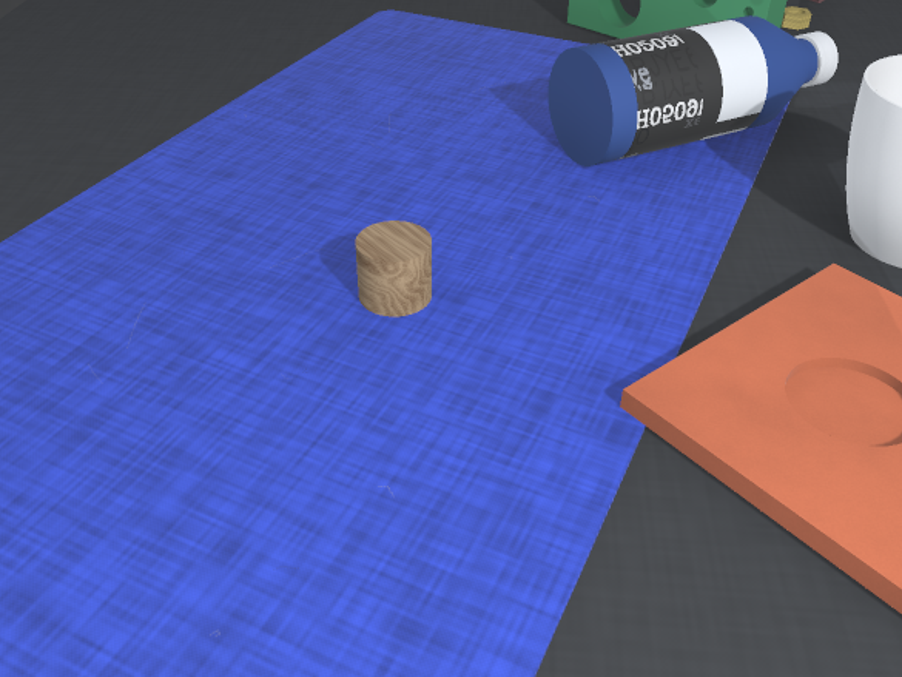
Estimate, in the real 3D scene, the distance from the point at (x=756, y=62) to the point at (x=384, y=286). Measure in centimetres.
around 25 cm
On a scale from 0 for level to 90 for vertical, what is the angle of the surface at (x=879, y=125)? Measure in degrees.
around 88°
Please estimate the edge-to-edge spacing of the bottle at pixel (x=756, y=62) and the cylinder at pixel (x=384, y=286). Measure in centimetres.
around 13 cm
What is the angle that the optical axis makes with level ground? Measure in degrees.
around 39°
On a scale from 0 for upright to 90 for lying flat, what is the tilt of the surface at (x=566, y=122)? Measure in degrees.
around 0°
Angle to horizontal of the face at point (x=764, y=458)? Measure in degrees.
around 0°
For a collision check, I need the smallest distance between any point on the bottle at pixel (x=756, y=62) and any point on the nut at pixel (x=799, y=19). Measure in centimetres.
around 14 cm
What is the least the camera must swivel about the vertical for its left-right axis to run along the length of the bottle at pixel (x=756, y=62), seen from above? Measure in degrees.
around 26°
